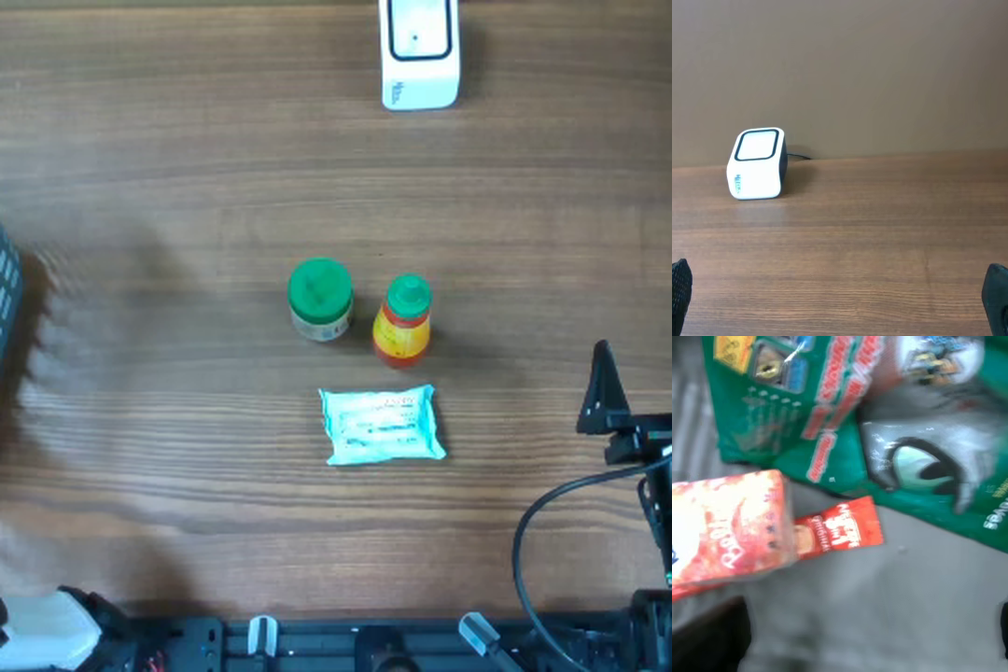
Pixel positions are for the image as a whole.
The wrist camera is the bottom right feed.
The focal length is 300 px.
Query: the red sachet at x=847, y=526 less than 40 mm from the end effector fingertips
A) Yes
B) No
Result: B) No
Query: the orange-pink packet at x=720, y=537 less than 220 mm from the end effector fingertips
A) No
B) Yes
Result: B) Yes
